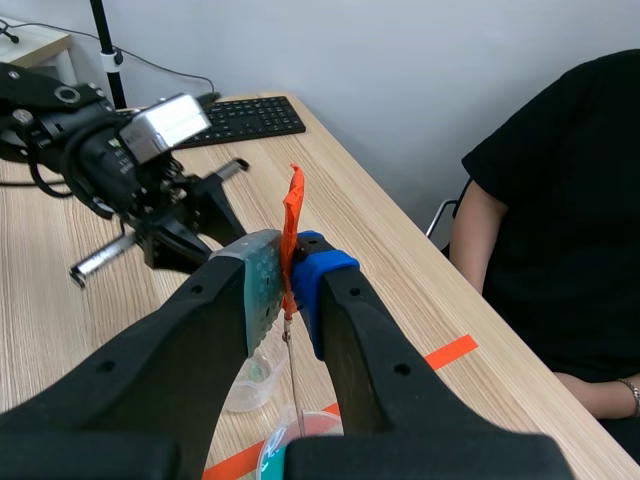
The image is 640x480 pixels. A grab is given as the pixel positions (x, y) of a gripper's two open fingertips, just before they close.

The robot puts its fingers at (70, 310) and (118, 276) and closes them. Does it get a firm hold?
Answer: No

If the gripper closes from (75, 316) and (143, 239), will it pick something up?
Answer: No

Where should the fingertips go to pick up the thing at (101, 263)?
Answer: [[65, 277], [150, 284]]

